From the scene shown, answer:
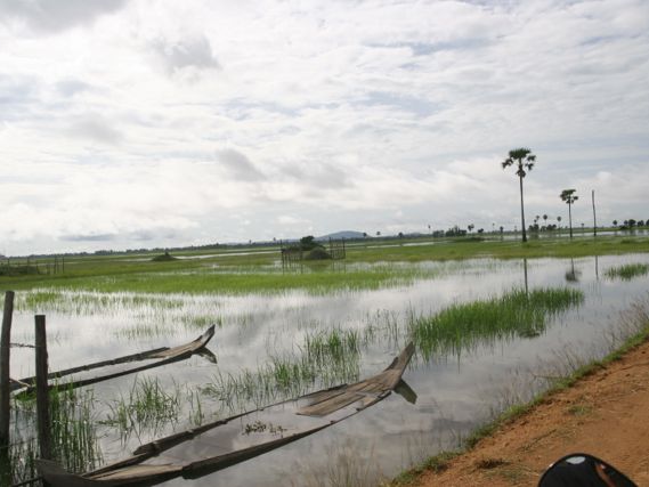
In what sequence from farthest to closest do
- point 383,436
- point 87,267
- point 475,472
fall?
point 87,267 > point 383,436 > point 475,472

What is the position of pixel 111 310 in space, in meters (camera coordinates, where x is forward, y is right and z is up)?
(18.25, -7.58, -2.40)

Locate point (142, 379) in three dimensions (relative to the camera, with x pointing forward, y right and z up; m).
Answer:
(9.87, -3.50, -2.61)

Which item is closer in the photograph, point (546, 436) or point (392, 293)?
point (546, 436)

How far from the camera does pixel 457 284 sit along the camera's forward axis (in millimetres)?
21141

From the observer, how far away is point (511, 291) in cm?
1765

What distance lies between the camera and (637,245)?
1628 inches

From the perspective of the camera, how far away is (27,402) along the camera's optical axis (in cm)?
835

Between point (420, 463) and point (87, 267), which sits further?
point (87, 267)

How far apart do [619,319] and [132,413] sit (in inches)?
443

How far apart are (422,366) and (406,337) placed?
2289 mm

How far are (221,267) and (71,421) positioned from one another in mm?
33379

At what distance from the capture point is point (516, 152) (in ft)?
174

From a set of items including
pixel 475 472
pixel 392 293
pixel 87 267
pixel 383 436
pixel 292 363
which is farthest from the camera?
pixel 87 267

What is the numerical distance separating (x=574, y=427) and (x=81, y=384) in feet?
26.1

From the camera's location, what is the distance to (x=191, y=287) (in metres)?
23.9

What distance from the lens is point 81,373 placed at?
10.5m

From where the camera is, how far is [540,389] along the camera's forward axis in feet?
26.1

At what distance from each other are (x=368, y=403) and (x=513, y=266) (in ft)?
76.0

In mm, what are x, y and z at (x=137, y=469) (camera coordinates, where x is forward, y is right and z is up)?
(5586, -2032, -2454)

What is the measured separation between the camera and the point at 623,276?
2126cm

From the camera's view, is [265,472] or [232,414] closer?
[265,472]

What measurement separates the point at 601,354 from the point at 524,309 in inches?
167
